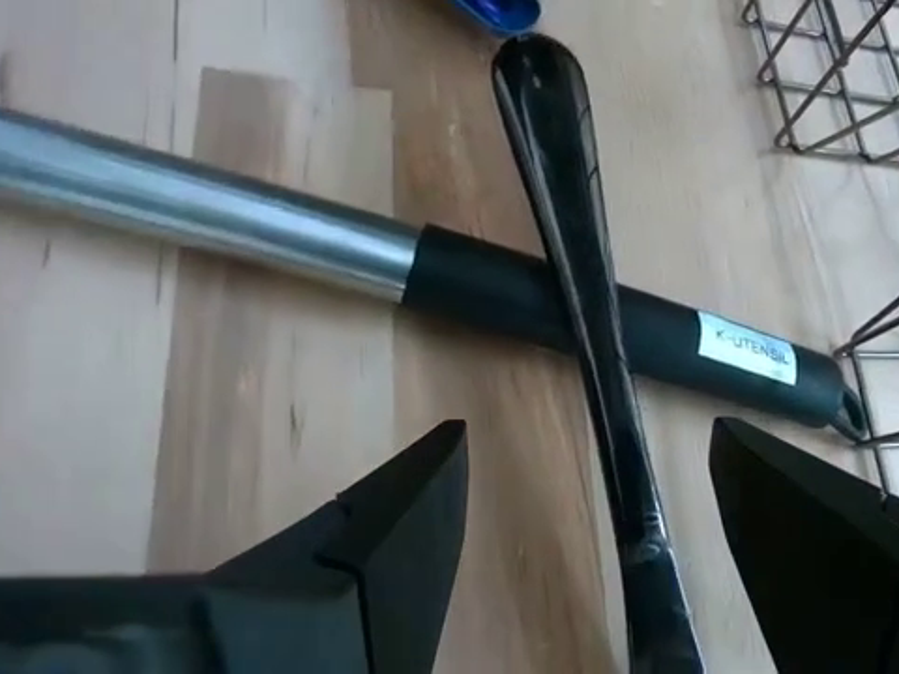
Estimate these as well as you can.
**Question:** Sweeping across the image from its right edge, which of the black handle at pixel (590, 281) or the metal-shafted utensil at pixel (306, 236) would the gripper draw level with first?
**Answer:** the black handle

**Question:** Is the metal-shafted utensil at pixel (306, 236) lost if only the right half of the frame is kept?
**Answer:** yes

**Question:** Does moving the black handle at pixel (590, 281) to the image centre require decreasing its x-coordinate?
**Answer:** yes

